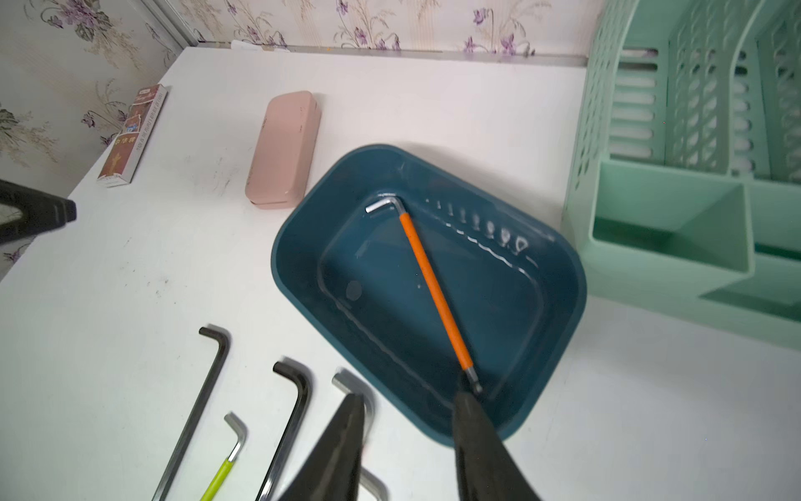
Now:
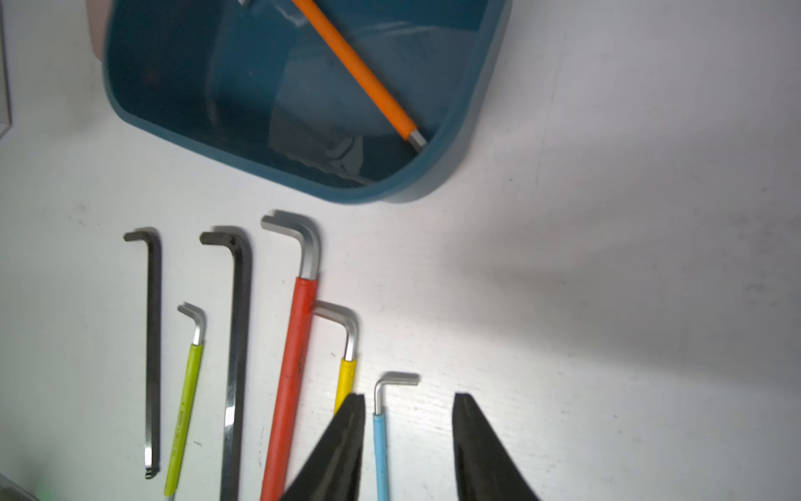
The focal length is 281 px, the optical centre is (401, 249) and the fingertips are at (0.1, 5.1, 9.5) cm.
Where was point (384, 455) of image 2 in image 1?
out of view
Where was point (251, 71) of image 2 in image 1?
[358, 255]
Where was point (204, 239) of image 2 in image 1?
[278, 368]
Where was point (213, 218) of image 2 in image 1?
[287, 350]
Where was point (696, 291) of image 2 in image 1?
out of view
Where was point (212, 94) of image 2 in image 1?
[324, 258]
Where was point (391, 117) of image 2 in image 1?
[456, 346]
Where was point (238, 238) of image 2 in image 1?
[306, 380]
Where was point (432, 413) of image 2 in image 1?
out of view
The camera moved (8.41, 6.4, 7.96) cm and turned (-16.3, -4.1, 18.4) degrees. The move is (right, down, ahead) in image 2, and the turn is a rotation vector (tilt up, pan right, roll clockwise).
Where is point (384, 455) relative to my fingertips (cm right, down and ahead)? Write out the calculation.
Match in image 1: out of view, so can't triangulate
Depth ≈ 17.4 cm
Right of the camera ≈ -1.1 cm
Down from the camera ≈ 11.9 cm
Offset = (right, down, depth) - fingertips = (-1.1, 11.9, 17.4) - (0.1, 5.1, 9.5) = (-1.2, 6.8, 7.9) cm
Between the fingers? no
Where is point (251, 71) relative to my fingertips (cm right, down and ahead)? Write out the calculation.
Match in image 1: (358, 255)
Lens distortion: small
Corrected for the turn = (358, 255) rotated by (16.3, 4.1, -18.4) degrees = (368, 186)
Shift in x = 368 - 251 = 117 px
Pixels from centre = 368 - 401 = -33 px
Depth = (focal length × move right - pixels from centre × move ahead) / shift = (281 × 8.41 - (-33) × 7.96) / 117 = (2363.21 - (-262.68)) / 117 = 2625.89 / 117 = 22.4 cm
Right of the camera ≈ -12.0 cm
Down from the camera ≈ -13.2 cm
Offset = (right, down, depth) - fingertips = (-12.0, -13.2, 22.4) - (0.1, 5.1, 9.5) = (-12.1, -18.3, 12.9) cm
Between the fingers? no
